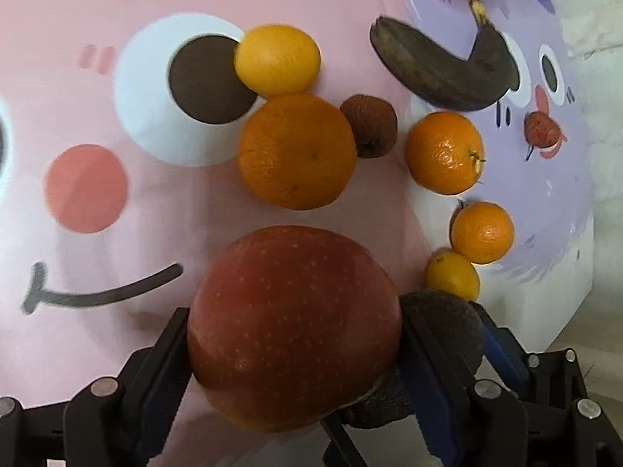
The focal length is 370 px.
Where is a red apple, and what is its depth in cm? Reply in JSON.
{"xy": [294, 317], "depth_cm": 8.5}
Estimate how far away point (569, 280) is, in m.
0.33
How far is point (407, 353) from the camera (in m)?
0.10
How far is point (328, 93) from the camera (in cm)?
17.3
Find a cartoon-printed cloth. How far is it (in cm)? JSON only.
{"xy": [6, 148], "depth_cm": 11.0}
